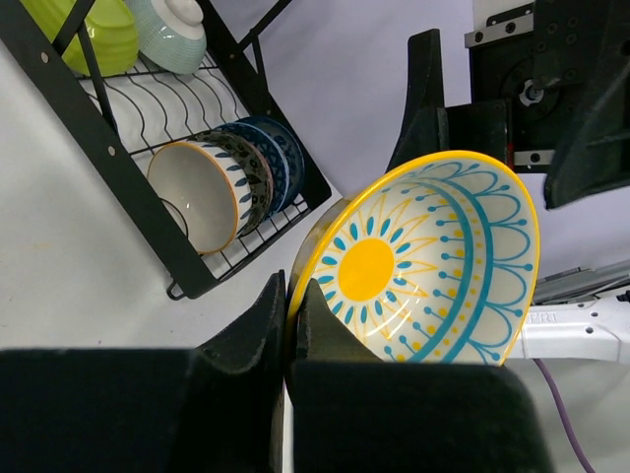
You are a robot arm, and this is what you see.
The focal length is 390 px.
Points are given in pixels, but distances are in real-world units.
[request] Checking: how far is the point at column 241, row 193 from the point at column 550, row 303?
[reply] 0.618 m.
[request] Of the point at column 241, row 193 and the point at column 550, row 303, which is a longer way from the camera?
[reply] The point at column 550, row 303.
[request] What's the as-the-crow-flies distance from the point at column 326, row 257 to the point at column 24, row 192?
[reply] 0.304 m.
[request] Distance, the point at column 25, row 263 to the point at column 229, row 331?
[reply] 0.304 m.
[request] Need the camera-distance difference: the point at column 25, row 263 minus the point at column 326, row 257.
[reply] 0.141 m.
